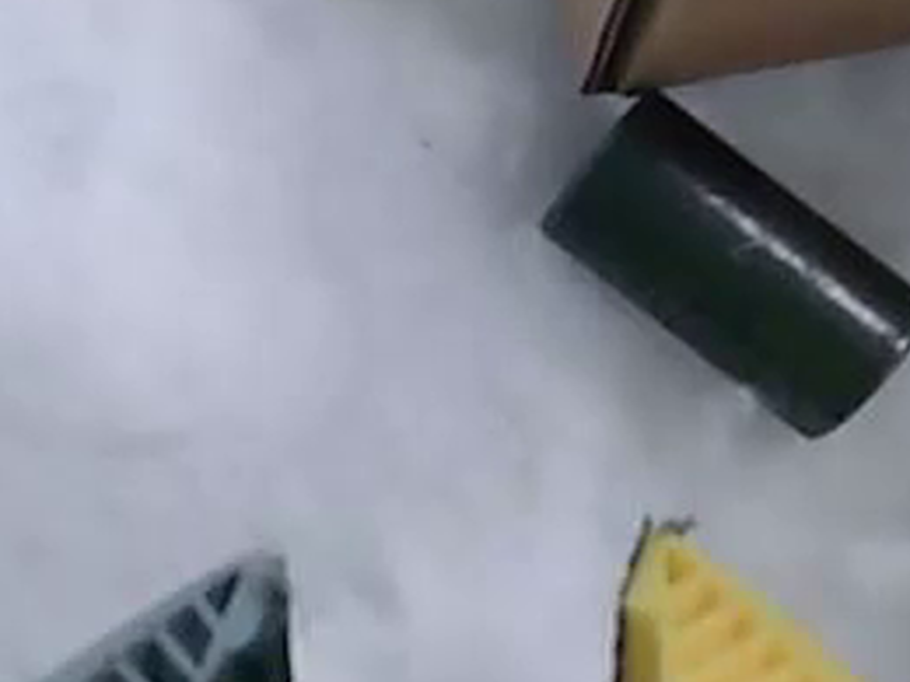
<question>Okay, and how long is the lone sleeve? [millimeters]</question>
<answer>36 mm</answer>
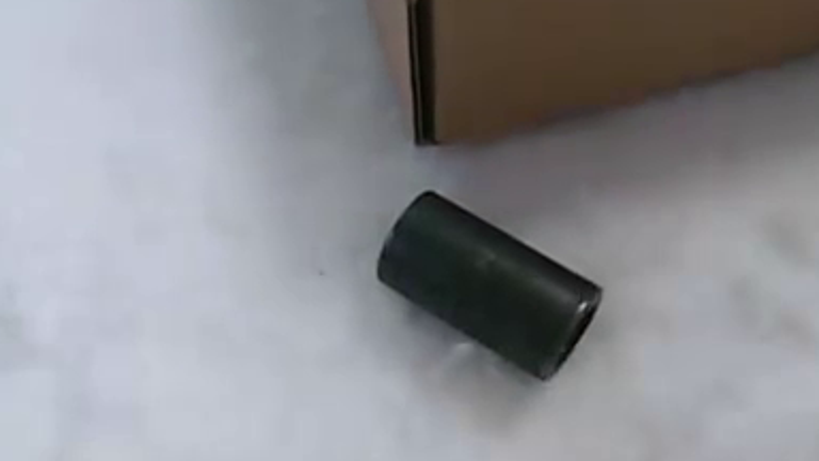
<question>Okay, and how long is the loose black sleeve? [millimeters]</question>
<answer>38 mm</answer>
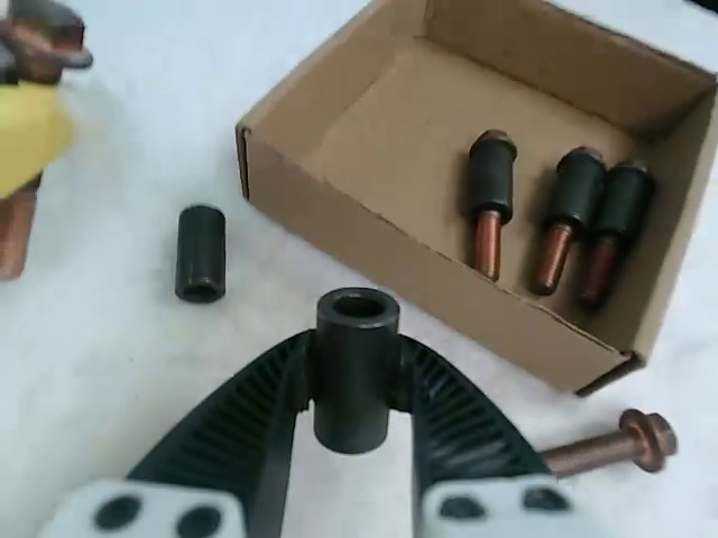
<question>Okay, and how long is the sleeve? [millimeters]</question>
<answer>41 mm</answer>
